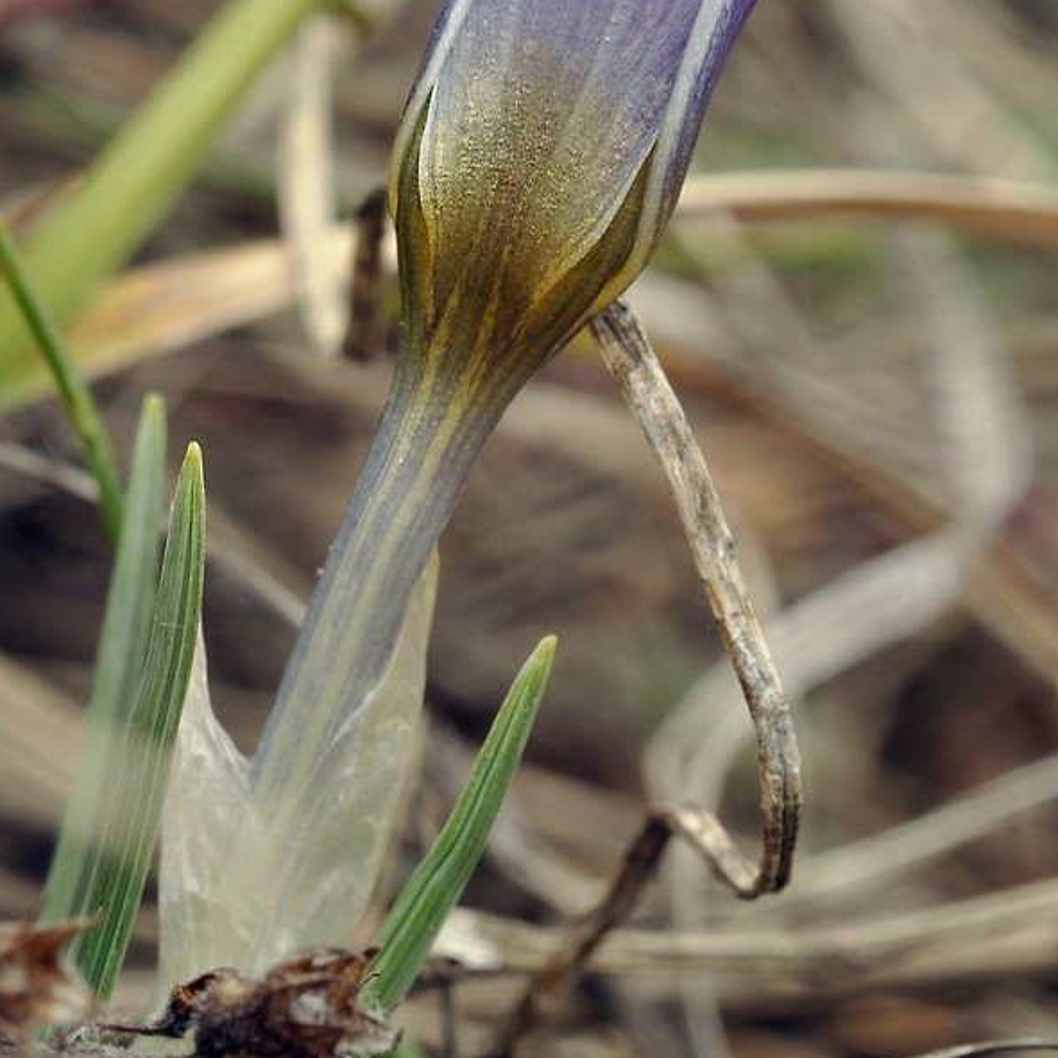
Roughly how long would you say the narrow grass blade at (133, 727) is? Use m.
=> 0.025
